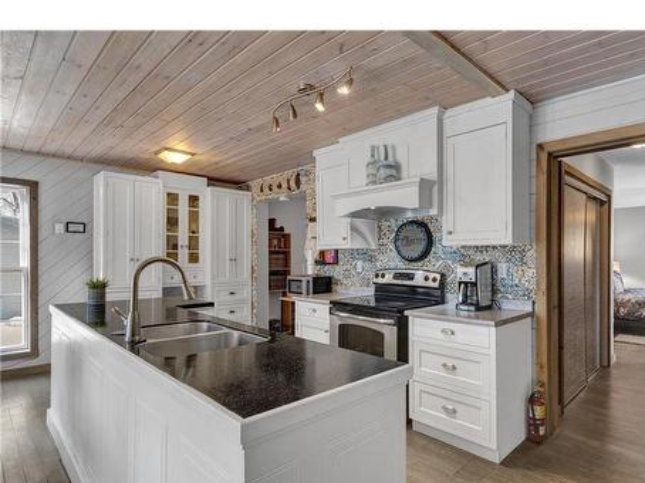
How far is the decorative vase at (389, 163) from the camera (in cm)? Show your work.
Edge pixels: (388, 144), (388, 182)
True size: about 29.4 cm
Apparent size = 182 - 144 = 38 px
Focal length: about 390 px
Depth = focal length * true size / apparent size = 390 * 29.4 / 38 = 301.7 cm
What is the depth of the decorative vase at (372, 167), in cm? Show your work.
Edge pixels: (373, 144), (369, 185)
True size: about 32.5 cm
Apparent size = sqrt((373 - 369)^2 + (185 - 144)^2) = 41 px
Depth = focal length * true size / apparent size = 390 * 32.5 / 41 = 309.1 cm
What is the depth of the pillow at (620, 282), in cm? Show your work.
Edge pixels: (618, 272), (619, 293)
True size: about 37.1 cm
Apparent size = sqrt((619 - 618)^2 + (293 - 272)^2) = 21 px
Depth = focal length * true size / apparent size = 390 * 37.1 / 21 = 689.0 cm
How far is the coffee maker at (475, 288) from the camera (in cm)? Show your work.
Edge pixels: (475, 262), (475, 310)
True size: about 33.2 cm
Apparent size = 310 - 262 = 48 px
Depth = focal length * true size / apparent size = 390 * 33.2 / 48 = 269.8 cm
